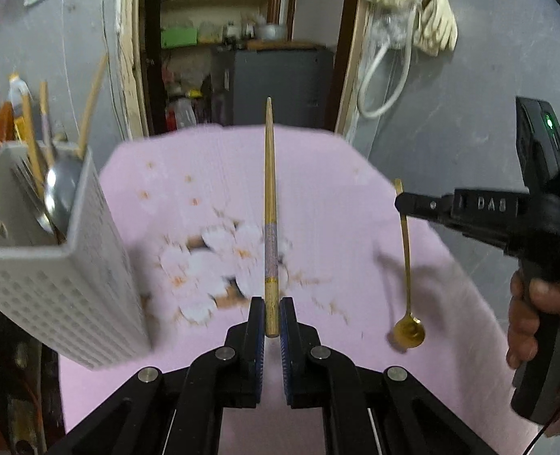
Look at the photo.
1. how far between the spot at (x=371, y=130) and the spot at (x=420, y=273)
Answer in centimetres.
74.5 centimetres
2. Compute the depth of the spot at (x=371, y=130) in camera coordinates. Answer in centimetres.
84.7 centimetres
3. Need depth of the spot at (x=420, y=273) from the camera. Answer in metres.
0.258 metres
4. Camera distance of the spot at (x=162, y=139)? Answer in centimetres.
38.2 centimetres
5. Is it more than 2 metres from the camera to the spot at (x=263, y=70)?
nope
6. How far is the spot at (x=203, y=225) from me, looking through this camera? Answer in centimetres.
27.6 centimetres
